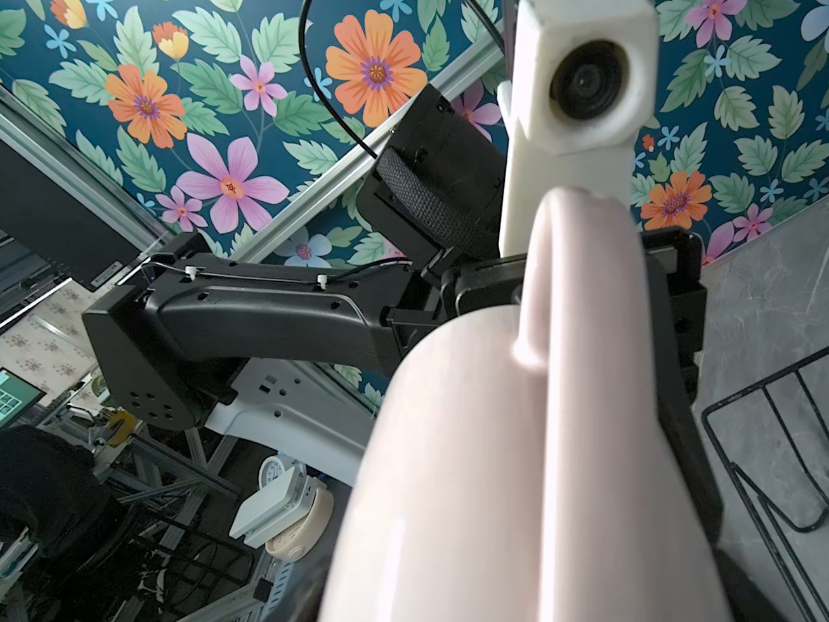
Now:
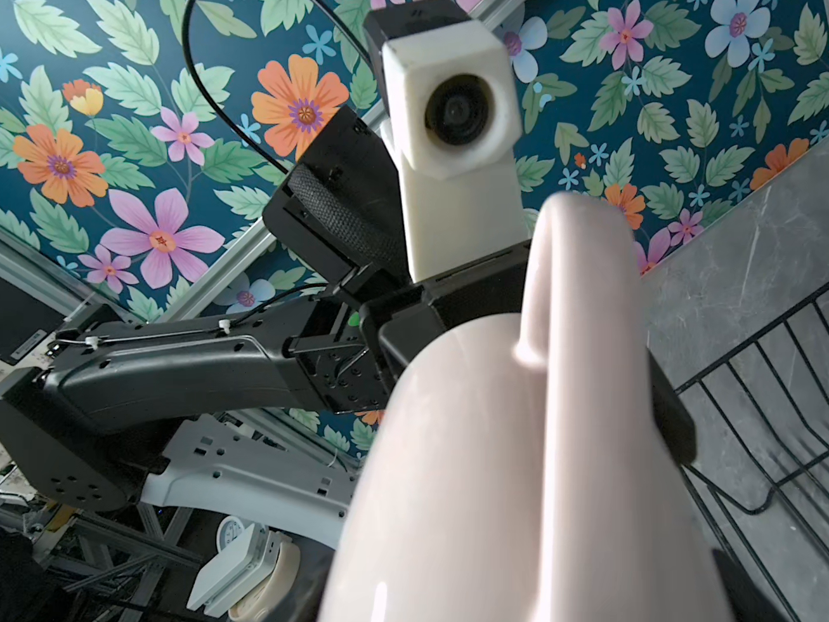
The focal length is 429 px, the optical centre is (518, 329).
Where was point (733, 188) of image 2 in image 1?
[810, 186]
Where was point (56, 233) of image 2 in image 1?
[137, 171]
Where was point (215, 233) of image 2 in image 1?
[280, 184]
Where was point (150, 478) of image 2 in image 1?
[218, 407]
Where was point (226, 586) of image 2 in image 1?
[264, 521]
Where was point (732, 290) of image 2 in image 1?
[801, 295]
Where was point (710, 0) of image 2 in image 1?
out of view
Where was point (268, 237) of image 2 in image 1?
[331, 194]
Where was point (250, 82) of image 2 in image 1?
[326, 35]
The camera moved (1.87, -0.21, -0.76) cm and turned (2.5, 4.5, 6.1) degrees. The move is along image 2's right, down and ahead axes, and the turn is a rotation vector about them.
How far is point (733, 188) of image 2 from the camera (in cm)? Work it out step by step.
Same point in image 1: (810, 186)
Lens distortion: small, but non-square pixels can throw off triangulation
Estimated depth ≈ 68.2 cm
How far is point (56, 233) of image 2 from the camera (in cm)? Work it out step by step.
Same point in image 1: (137, 171)
Lens distortion: small, but non-square pixels can throw off triangulation
Estimated depth ≈ 55.0 cm
